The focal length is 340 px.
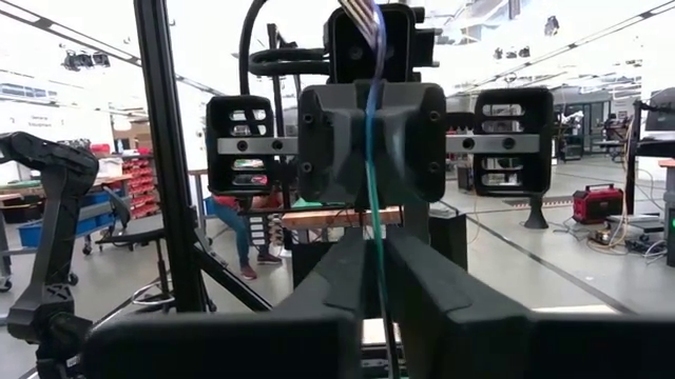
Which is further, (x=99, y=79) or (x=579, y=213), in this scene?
(x=99, y=79)

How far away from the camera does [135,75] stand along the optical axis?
16.014 feet

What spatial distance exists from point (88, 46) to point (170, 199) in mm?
5310

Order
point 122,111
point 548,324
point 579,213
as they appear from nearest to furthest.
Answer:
point 548,324
point 579,213
point 122,111

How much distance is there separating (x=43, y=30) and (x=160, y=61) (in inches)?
196.12

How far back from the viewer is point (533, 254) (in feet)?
10.42

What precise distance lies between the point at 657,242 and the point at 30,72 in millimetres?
7089

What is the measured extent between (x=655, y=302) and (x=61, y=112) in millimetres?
6435

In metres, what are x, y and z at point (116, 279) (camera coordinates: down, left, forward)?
(0.900, 2.139, 3.344)

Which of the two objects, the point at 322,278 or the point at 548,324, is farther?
the point at 322,278

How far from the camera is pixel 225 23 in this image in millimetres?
4253

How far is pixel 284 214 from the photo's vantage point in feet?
6.61

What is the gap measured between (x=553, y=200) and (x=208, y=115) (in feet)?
16.96

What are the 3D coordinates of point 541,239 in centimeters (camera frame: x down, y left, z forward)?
(53.6, -214.2, 354.2)

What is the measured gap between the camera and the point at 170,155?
51.1 cm

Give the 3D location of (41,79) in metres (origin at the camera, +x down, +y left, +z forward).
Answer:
(-1.403, 3.792, 4.413)

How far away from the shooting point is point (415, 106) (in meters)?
0.15

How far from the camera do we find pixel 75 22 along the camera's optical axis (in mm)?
4082

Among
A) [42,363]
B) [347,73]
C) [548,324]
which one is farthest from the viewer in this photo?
[42,363]

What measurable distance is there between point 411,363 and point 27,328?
0.69 m

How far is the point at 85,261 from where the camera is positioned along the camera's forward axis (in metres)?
4.01

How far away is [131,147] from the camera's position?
192.99 inches

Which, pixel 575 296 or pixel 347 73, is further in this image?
pixel 575 296
